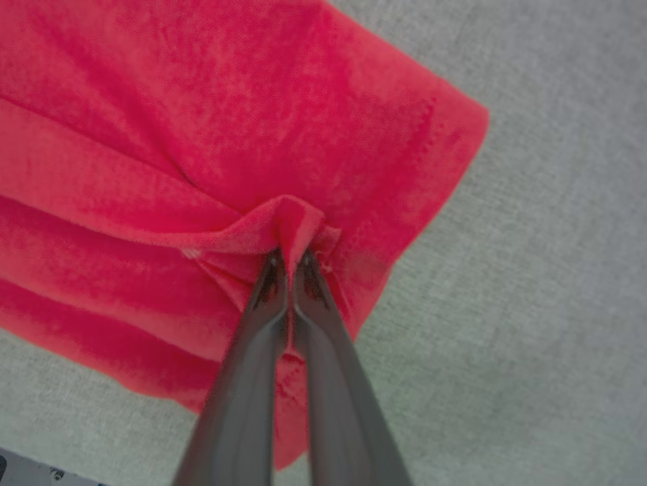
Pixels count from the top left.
[request] The spot at pixel (459, 180) further away than the spot at pixel (120, 219)? (Y/N)
[reply] Y
[request] camera to the spot at pixel (627, 371) distance pls
Report lengths in m.
[reply] Roughly 0.140 meters
[request] What is the distance between the camera and the spot at pixel (545, 108)? Report lengths in m.
[reply] Roughly 0.115 meters
[request] Please report the distance between the lens and the spot at pixel (557, 84). Report lengths in m.
[reply] Roughly 0.115 meters
[request] How much further from the lens than the spot at pixel (168, 158) is the spot at pixel (619, 155)? Report lengths in m.
[reply] Roughly 0.034 meters
